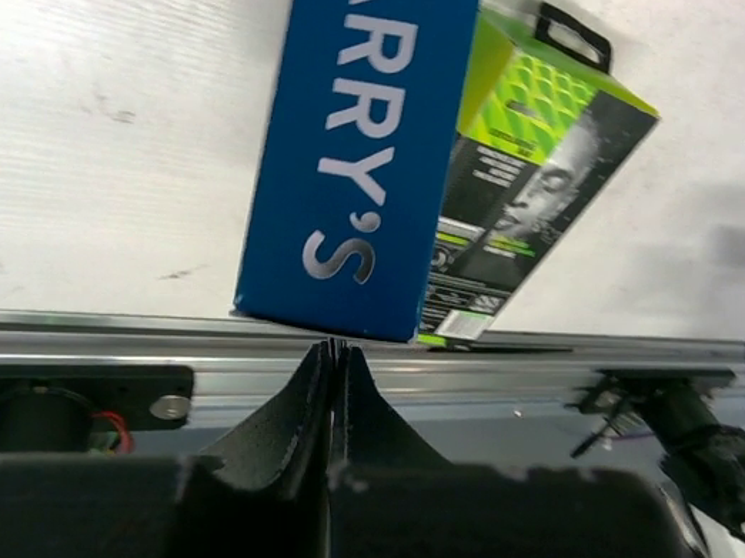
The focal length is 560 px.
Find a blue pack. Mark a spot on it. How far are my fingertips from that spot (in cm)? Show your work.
Where the fingertips would meet: at (342, 353), depth ≈ 14.9 cm
Blue pack: at (374, 57), depth ≈ 10.4 cm
Forward = object depth − fingertip depth = 10.4 − 14.9 = -4.5 cm
Right of the fingertips ≈ 0.8 cm
Down from the fingertips ≈ -6.0 cm
Total distance = √(forward² + right² + down²) = √((-4.5)² + 0.8² + (-6.0)²) = 7.5 cm
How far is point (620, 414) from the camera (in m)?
0.620
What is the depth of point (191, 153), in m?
0.287
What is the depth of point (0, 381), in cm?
36.1
